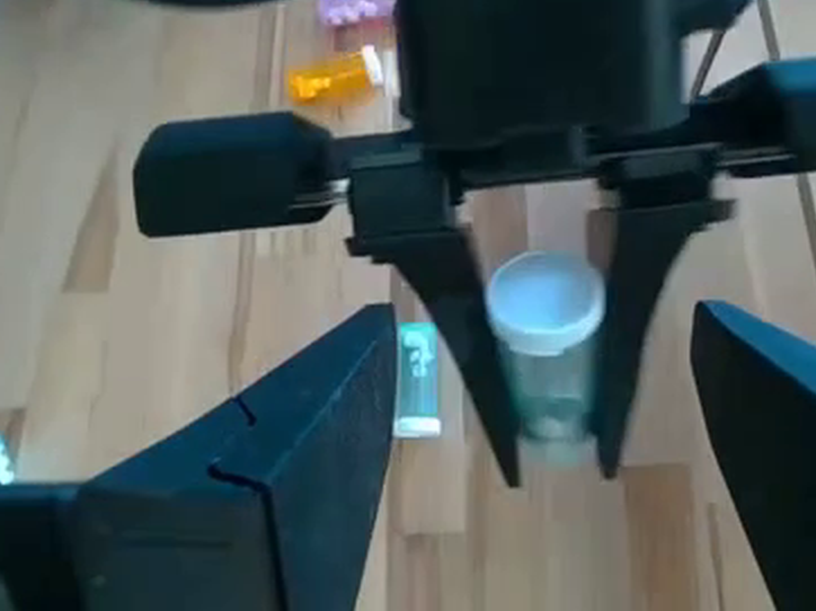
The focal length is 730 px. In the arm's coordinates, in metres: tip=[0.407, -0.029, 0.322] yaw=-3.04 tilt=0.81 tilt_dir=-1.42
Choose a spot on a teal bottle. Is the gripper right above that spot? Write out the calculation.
Teal bottle: at (542, 341)
Where the gripper would land: (548, 433)
Gap right in the picture ~ -0.001 m
Gap up in the picture ~ 0.017 m
Picture right, in the arm's axes = (cos(yaw), sin(yaw)) = (cos(-3.04), sin(-3.04)) = (-0.995, -0.101)
Picture up, in the arm's axes = (-sin(yaw), cos(yaw)) = (0.101, -0.995)
Move = gap right * picture right + gap up * picture up = -0.001 * (-0.995, -0.101) + 0.017 * (0.101, -0.995) = (0.003, -0.017) m
Target = tip + move = (0.407, -0.029) + (0.003, -0.017) = (0.410, -0.046) m
Length of the move = sqrt(0.003**2 + (-0.017)**2) = 0.017 m
Lined up (within 0.02 m)? 0.017 < 0.02, so yes
